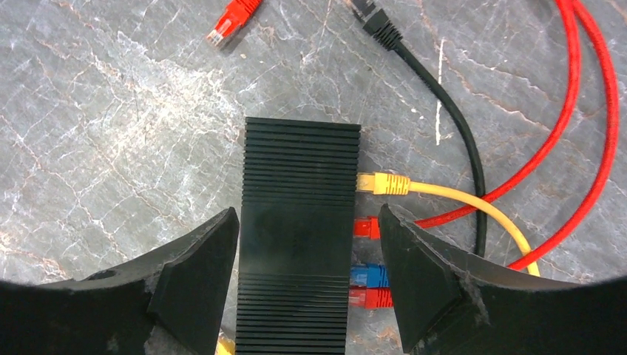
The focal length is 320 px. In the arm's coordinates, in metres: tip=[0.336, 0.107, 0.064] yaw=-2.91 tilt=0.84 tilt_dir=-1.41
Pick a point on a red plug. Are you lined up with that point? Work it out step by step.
Red plug: pixel (222, 31)
Spot straight below the gripper: (304, 204)
Offset right in the picture ≈ -0.048 m
Offset up in the picture ≈ 0.104 m
Picture right, in the arm's axes = (cos(yaw), sin(yaw)) = (cos(-2.91), sin(-2.91)) = (-0.973, -0.230)
Picture up, in the arm's axes = (-sin(yaw), cos(yaw)) = (0.230, -0.973)
Move = offset right × picture right + offset up × picture up = -0.048 × (-0.973, -0.230) + 0.104 × (0.230, -0.973) = (0.071, -0.090) m
New position = tip + move = (0.336, 0.107) + (0.071, -0.090) = (0.407, 0.017) m
Distance to move = √(0.071² + (-0.090)²) = 0.115 m
Lined up (within 0.02 m)? 0.115 ≥ 0.02, so no
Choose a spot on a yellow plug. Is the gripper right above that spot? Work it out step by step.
Yellow plug: pixel (379, 183)
Spot straight below the gripper: (304, 204)
Offset right in the picture ≈ 0.045 m
Offset up in the picture ≈ 0.012 m
Picture right, in the arm's axes = (cos(yaw), sin(yaw)) = (cos(-2.91), sin(-2.91)) = (-0.973, -0.230)
Picture up, in the arm's axes = (-sin(yaw), cos(yaw)) = (0.230, -0.973)
Move = offset right × picture right + offset up × picture up = 0.045 × (-0.973, -0.230) + 0.012 × (0.230, -0.973) = (-0.041, -0.022) m
New position = tip + move = (0.336, 0.107) + (-0.041, -0.022) = (0.295, 0.085) m
Distance to move = √((-0.041)² + (-0.022)²) = 0.047 m
Lined up (within 0.02 m)? 0.047 ≥ 0.02, so no
